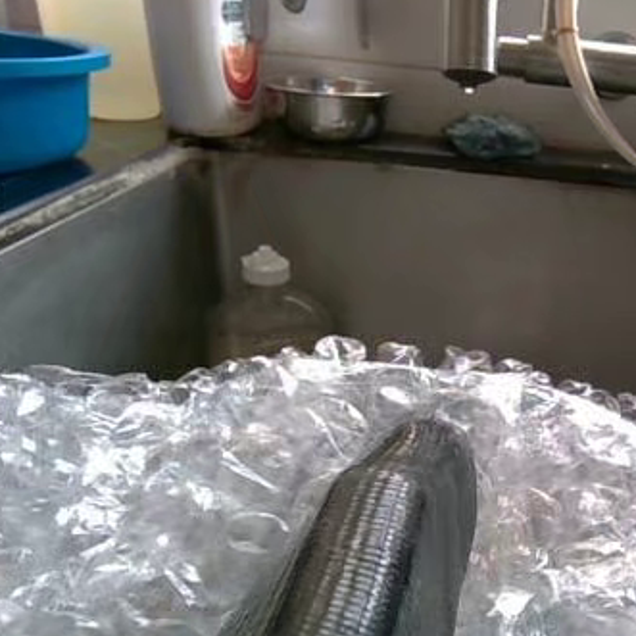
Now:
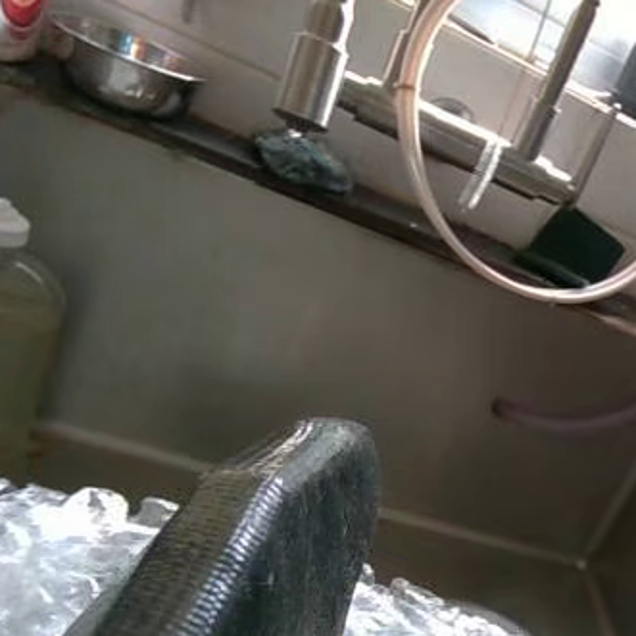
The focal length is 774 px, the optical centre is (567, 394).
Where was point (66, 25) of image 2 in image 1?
[276, 85]
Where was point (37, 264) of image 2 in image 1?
[302, 294]
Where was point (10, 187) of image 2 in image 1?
[268, 235]
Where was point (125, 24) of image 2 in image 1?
[320, 70]
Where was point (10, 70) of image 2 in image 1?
[246, 139]
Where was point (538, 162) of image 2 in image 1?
out of view
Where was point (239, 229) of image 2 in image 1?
[452, 218]
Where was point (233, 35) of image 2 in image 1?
[405, 45]
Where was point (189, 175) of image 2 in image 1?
[399, 182]
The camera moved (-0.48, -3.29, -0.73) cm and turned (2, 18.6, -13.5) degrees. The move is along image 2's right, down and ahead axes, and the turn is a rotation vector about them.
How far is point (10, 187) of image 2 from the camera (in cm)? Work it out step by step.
Match in image 1: (268, 235)
Lens distortion: too large to triangulate
Depth ≈ 46.8 cm
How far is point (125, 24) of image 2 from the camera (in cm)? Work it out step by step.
Match in image 1: (320, 70)
Lens distortion: small
Without the rotation = (320, 70) rotated by (-2, -18.6, 13.5) degrees = (108, -34)
Parallax in y = -34 - 24 = -58 px
Pixels from centre = -34 - 394 = -428 px
Depth = (focal length · move down - pixels from centre · move ahead) / parallax = (774 · (-3.29) - (-428) · (-0.73)) / (-58) = (-2546.46 - 312.44) / (-58) = -2858.9 / (-58) = 49.3 cm
